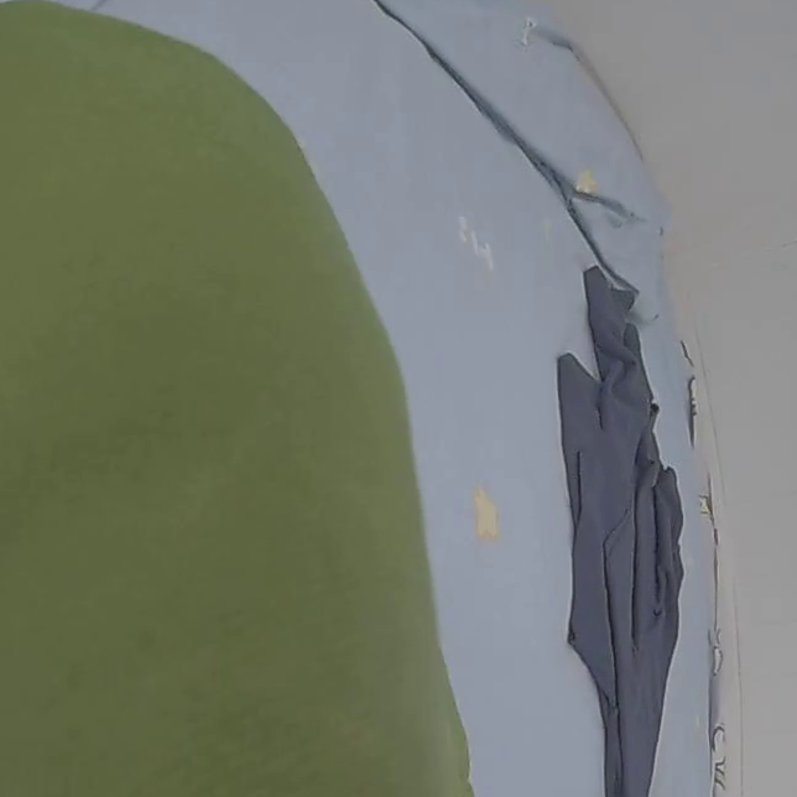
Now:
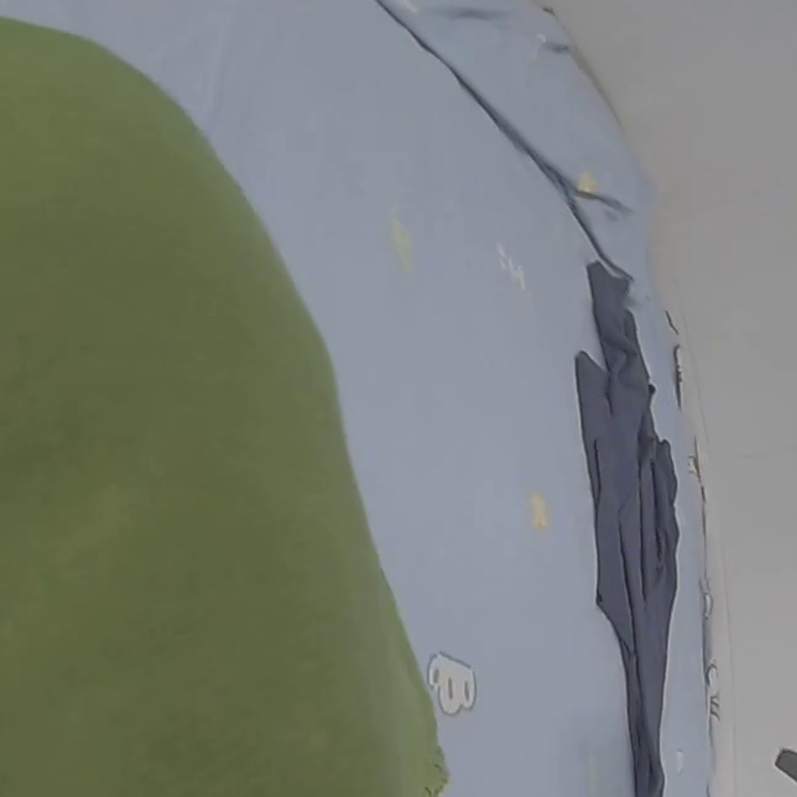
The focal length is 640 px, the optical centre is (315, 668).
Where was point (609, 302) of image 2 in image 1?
[607, 311]
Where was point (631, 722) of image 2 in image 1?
[610, 788]
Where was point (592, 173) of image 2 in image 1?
[591, 172]
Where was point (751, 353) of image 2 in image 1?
[771, 386]
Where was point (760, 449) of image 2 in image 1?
[779, 490]
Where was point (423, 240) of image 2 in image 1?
[346, 186]
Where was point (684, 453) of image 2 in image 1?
[695, 489]
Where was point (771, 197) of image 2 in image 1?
[795, 225]
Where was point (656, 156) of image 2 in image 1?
[677, 188]
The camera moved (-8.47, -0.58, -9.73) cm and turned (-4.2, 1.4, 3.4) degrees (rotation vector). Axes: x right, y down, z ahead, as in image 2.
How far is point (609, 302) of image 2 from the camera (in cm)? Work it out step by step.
Same point in image 1: (607, 311)
Lens distortion: too large to triangulate
Depth ≈ 71.4 cm
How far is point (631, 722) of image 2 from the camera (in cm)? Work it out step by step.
Same point in image 1: (610, 788)
Lens distortion: too large to triangulate
Depth ≈ 62.7 cm
